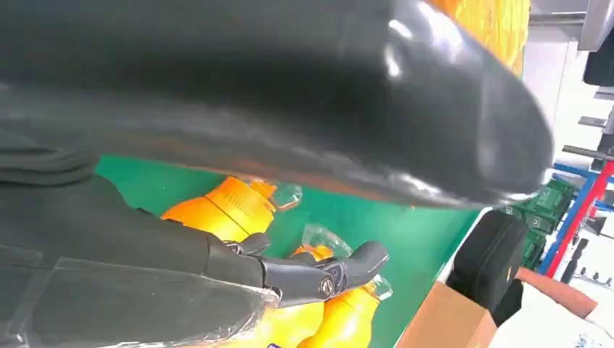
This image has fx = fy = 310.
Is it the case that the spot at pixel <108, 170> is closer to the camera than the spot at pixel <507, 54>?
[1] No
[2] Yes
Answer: [2]
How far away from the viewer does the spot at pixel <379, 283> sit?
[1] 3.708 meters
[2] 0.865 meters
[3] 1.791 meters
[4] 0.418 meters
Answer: [4]
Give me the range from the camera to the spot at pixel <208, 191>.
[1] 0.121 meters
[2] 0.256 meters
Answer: [2]
